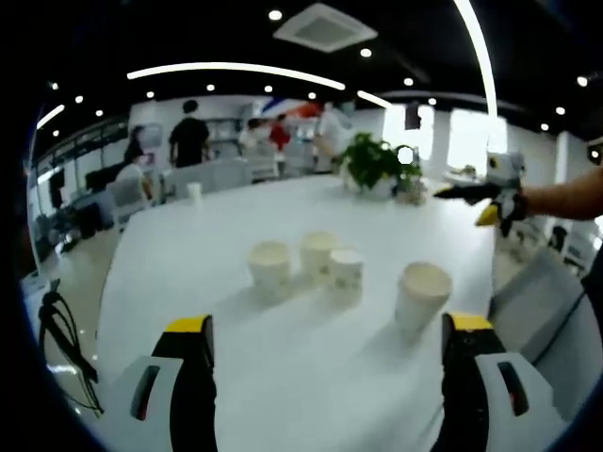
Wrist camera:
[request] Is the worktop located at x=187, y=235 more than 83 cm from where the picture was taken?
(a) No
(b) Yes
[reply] a
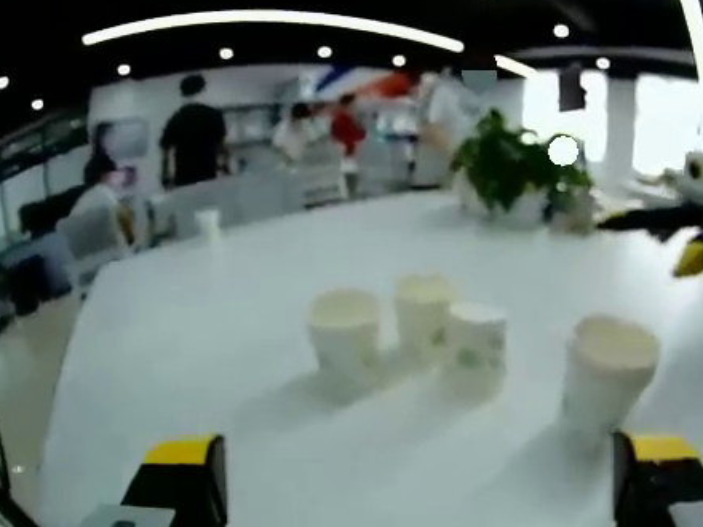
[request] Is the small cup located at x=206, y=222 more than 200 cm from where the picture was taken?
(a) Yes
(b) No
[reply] b
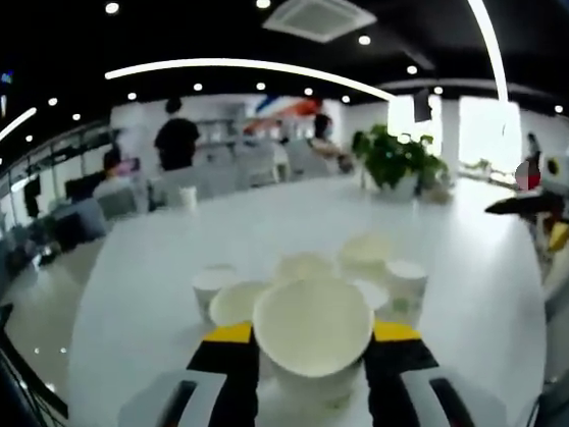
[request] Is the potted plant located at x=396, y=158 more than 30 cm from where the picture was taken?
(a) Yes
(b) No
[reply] a
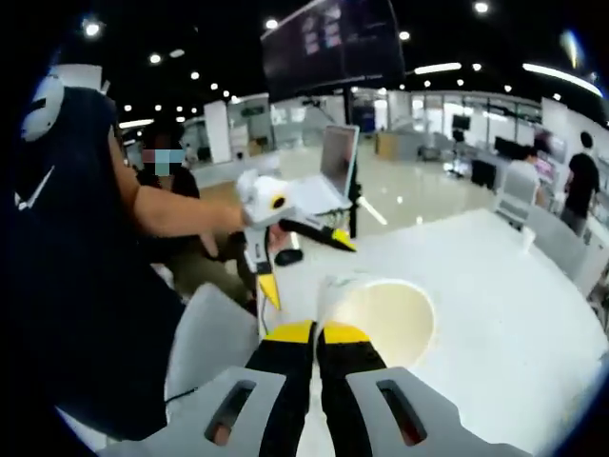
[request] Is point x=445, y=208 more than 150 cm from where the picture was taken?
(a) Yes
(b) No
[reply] a
